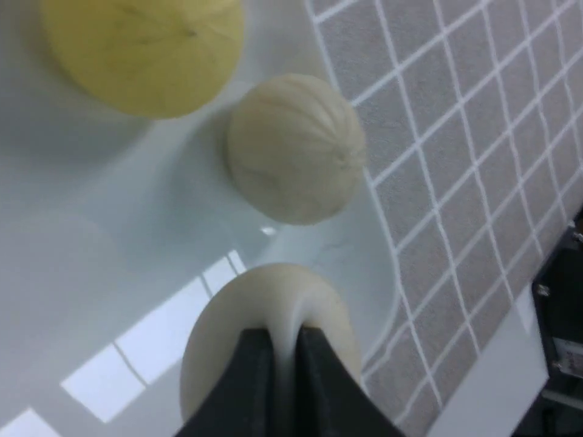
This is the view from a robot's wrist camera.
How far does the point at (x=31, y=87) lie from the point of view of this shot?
15.3 centimeters
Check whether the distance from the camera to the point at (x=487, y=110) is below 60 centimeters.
Yes
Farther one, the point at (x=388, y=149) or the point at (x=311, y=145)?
The point at (x=388, y=149)
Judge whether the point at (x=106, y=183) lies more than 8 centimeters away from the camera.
Yes
